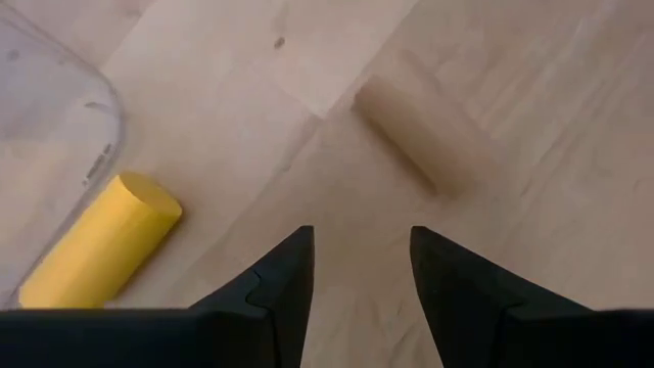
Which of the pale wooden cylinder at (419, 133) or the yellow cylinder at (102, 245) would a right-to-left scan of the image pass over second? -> The yellow cylinder.
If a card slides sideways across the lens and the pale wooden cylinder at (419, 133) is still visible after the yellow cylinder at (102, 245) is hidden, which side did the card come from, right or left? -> Left.
